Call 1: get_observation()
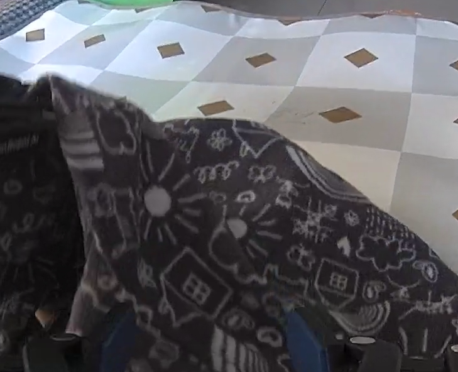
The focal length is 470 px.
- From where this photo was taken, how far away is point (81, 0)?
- approximately 103.7 cm
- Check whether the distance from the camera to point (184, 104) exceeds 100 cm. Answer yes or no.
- no
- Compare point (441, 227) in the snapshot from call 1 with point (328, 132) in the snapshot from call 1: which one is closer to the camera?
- point (441, 227) in the snapshot from call 1
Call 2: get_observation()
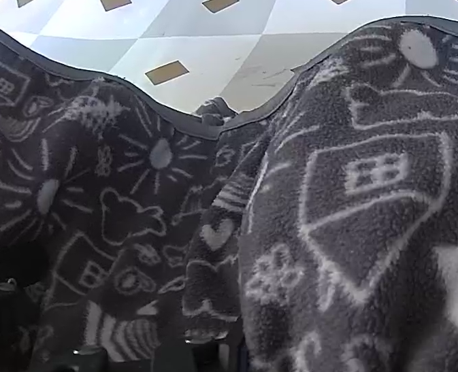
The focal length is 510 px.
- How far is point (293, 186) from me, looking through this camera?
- approximately 11.0 cm
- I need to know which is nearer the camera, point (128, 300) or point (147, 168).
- point (128, 300)
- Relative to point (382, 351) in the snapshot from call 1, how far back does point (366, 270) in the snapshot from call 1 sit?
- approximately 19.5 cm
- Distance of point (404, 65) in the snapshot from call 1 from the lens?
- approximately 66.3 cm
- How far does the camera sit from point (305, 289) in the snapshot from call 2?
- approximately 9.5 cm
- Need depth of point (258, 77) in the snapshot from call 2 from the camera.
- approximately 50.4 cm
